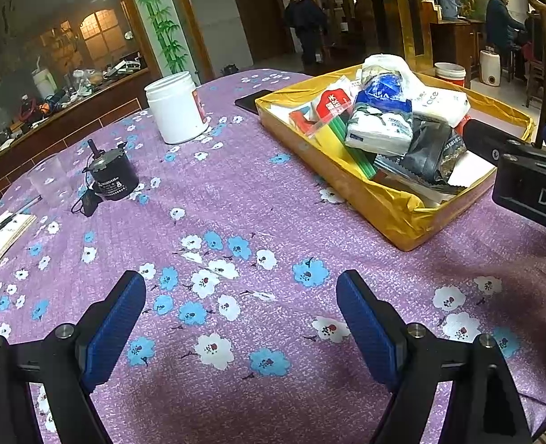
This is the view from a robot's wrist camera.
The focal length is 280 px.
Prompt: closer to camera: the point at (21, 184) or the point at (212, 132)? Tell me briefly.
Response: the point at (212, 132)

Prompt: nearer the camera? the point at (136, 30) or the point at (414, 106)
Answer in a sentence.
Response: It's the point at (414, 106).

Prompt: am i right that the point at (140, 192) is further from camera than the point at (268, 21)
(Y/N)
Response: N.

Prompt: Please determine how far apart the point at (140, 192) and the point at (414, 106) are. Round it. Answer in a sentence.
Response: The distance is about 14 in.

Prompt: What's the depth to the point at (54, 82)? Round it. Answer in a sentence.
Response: I'd estimate 36 in.

